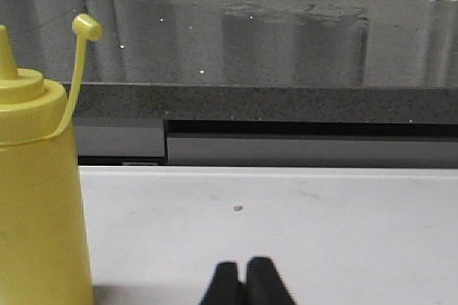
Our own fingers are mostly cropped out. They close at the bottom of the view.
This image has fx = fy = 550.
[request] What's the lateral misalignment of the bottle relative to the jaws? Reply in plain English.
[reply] The arm's lateral step to align the jaws with the bottle is 5.2 inches left.
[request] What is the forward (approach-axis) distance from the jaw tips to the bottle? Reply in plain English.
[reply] In the gripper's forward direction, the gap from the tips to the bottle measures 7.4 inches.
